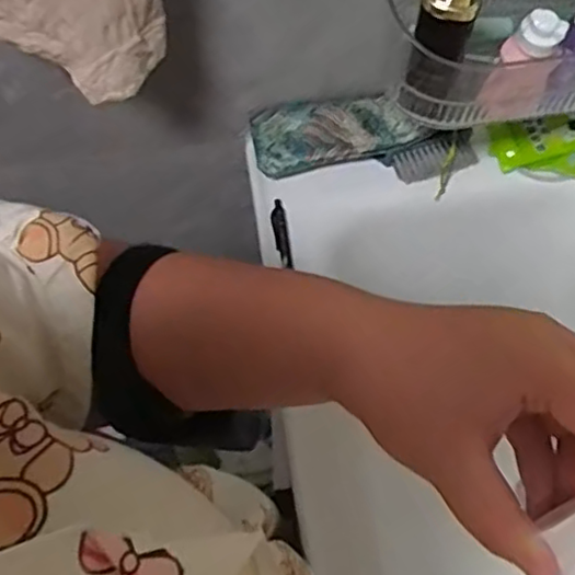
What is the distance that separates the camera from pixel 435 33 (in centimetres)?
48.7

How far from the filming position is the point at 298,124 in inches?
27.17

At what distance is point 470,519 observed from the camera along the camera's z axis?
25.3cm

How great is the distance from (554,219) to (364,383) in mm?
530

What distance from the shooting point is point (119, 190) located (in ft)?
2.536

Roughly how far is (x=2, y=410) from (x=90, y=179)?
1.863ft

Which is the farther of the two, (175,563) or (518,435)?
(518,435)

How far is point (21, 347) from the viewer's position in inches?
11.71

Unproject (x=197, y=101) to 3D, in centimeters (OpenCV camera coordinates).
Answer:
(-8.9, -18.7, 68.0)

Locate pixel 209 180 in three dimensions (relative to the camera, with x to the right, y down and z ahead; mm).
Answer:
(-89, -125, 797)

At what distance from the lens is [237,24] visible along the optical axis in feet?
1.974

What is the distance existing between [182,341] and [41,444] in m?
0.099

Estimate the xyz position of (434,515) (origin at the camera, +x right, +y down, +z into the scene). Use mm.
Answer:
(120, 182, 584)

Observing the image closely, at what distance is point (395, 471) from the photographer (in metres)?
0.598

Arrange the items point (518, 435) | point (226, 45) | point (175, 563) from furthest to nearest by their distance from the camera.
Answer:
point (226, 45), point (518, 435), point (175, 563)

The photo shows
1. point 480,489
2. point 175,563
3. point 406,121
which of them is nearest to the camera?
point 175,563

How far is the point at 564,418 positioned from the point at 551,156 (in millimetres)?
539

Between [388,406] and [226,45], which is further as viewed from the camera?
[226,45]

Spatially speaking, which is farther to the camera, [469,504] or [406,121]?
[406,121]

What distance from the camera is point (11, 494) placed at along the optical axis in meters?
0.211

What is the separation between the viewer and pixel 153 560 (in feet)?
0.707

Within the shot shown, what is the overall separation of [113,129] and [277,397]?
47.0 cm

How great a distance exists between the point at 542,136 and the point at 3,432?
2.084 ft
